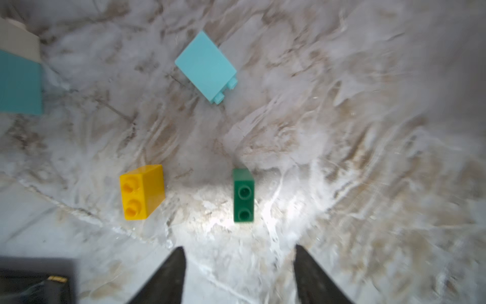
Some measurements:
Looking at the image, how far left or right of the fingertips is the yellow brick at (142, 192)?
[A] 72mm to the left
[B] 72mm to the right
[A] 72mm to the left
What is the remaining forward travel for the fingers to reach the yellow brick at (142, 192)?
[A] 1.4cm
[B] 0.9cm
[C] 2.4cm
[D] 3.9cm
[D] 3.9cm
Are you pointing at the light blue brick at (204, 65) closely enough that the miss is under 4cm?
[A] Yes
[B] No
[B] No
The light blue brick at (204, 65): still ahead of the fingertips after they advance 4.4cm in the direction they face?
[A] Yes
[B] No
[A] Yes
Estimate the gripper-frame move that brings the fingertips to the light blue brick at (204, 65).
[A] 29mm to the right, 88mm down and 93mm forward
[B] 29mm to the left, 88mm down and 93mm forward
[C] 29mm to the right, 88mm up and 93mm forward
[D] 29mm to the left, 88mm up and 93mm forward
[D] 29mm to the left, 88mm up and 93mm forward
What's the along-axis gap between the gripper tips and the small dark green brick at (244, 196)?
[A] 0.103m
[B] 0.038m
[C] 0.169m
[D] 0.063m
[B] 0.038m
